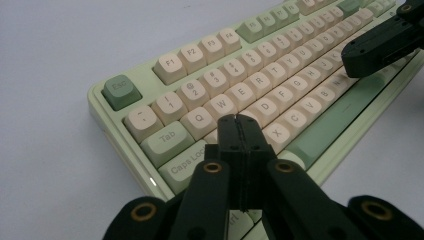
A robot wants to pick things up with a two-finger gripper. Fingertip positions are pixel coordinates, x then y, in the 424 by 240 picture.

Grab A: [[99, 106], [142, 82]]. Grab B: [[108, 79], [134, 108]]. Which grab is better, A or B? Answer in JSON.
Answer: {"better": "A", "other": "slips"}

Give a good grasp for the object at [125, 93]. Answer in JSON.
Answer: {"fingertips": [[90, 106], [142, 75]]}

